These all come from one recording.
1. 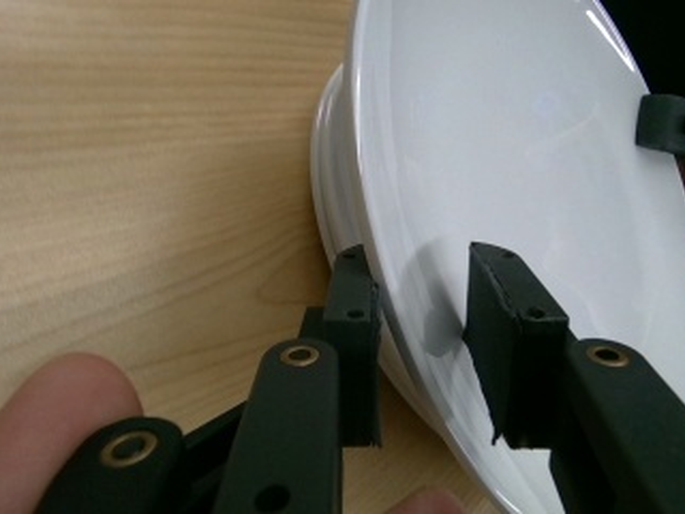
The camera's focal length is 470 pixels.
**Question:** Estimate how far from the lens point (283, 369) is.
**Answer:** ~6.9 centimeters

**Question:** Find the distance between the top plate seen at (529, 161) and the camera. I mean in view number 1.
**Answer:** ~17.6 centimeters

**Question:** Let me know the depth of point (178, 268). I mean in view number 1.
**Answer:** ~13.1 centimeters

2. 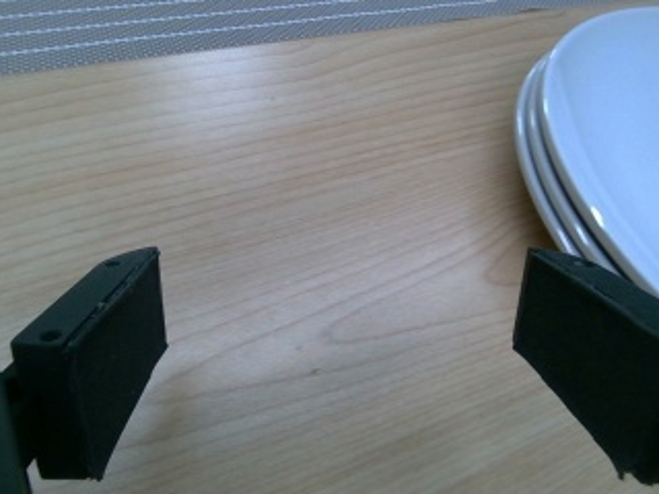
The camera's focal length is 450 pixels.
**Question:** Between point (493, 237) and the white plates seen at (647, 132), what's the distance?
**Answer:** ~9.0 centimeters

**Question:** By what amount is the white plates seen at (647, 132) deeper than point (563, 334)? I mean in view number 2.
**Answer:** ~10.7 centimeters

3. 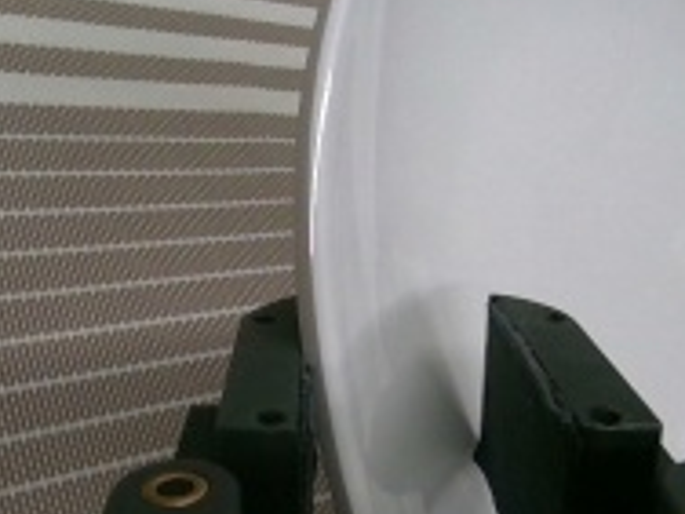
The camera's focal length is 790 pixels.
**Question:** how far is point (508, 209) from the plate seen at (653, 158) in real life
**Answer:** ~5.4 centimeters

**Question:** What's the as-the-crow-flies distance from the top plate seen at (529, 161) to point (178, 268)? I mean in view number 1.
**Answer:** ~13.3 centimeters

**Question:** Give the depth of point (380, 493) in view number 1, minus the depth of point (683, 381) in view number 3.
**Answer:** -3.3 centimeters

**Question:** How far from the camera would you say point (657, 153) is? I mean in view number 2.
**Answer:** ~18.7 centimeters

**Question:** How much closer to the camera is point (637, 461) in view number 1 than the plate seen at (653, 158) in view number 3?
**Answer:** 13.5 centimeters

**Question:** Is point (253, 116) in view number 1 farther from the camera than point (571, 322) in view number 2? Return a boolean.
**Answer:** true

